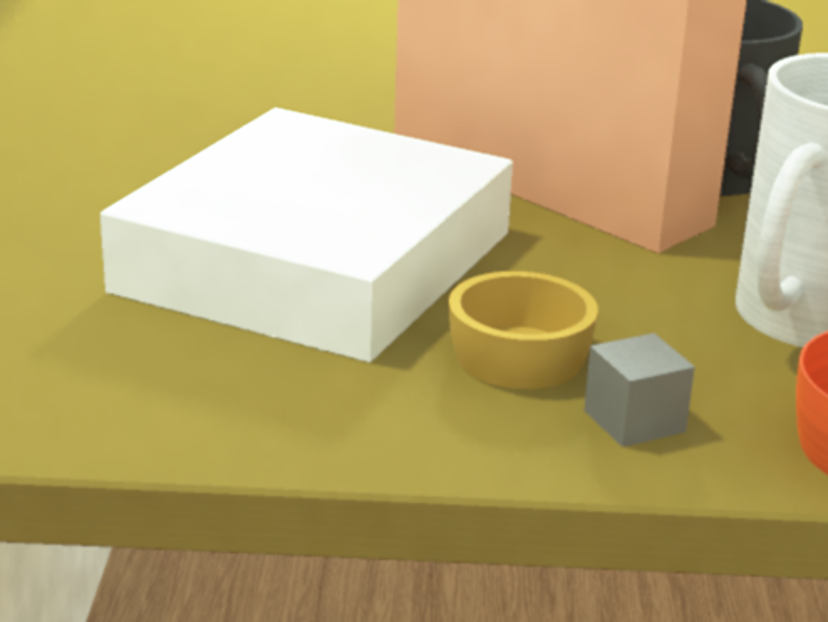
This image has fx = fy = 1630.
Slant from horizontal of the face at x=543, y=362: 81 deg
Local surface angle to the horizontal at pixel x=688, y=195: 90 deg
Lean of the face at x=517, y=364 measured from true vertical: 10 deg
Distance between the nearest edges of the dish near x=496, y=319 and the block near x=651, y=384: 1.8 centimetres
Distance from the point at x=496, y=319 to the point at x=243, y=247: 11.4 centimetres
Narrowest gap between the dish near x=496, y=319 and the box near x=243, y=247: 2.2 centimetres
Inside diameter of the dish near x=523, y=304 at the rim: 5.4 centimetres
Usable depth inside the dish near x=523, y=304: 2.3 centimetres
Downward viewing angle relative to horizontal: 27 deg
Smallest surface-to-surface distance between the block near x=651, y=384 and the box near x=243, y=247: 9.4 centimetres
